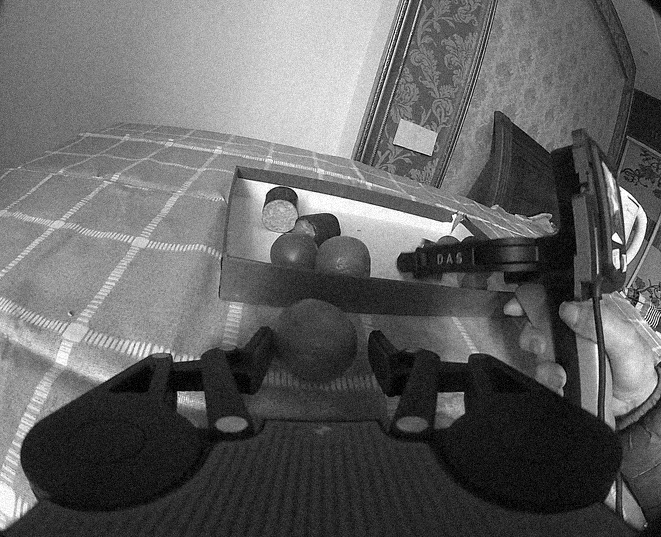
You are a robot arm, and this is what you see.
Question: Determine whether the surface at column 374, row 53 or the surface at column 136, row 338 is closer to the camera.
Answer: surface at column 136, row 338

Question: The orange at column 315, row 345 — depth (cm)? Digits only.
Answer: 13.2

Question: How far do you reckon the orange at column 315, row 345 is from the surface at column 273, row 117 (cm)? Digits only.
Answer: 84.2

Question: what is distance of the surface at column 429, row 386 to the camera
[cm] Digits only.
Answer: 7.7

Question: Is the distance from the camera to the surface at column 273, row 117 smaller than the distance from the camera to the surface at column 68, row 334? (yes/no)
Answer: No

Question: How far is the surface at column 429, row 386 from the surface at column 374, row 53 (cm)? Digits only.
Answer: 95.9

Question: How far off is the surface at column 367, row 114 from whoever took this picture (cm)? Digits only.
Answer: 82.3

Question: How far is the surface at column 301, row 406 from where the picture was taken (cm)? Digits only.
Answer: 13.8

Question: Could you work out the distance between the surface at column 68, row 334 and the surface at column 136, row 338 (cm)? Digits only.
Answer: 4.2

